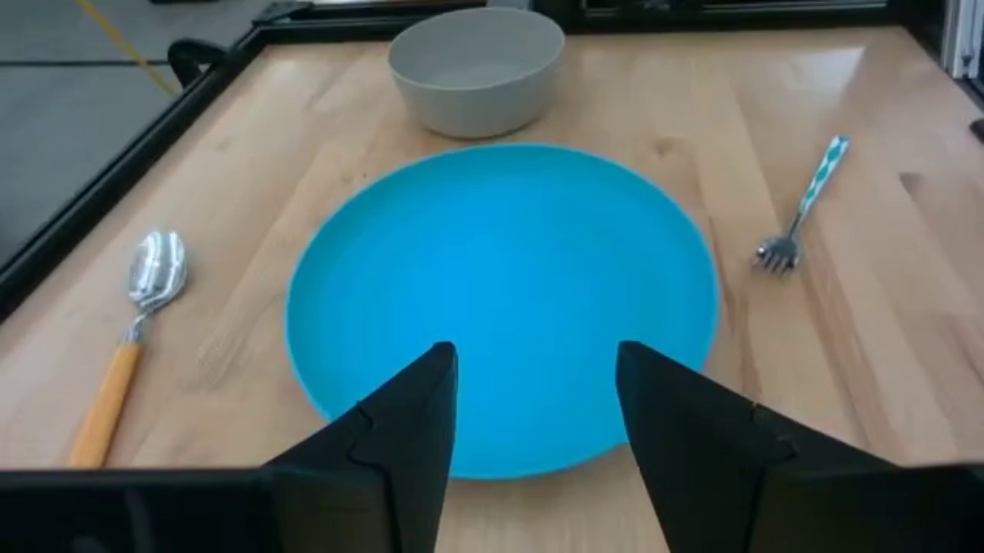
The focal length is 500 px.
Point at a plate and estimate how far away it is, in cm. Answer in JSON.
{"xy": [511, 251], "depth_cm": 33.8}
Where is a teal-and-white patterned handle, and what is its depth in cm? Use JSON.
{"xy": [838, 145], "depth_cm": 38.2}
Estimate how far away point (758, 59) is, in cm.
49.1
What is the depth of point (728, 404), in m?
0.074
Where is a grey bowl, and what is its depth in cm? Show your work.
Pixel: (477, 56)
Opposite edges: (392, 72), (555, 72)
Size in the image = 555 - 392 = 163 px
True size ≈ 14.7 cm
Depth = focal length * true size / size in the image = 500 * 14.7 / 163 = 45.1 cm
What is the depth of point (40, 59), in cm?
284.9
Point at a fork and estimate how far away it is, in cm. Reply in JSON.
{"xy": [777, 254], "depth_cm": 31.9}
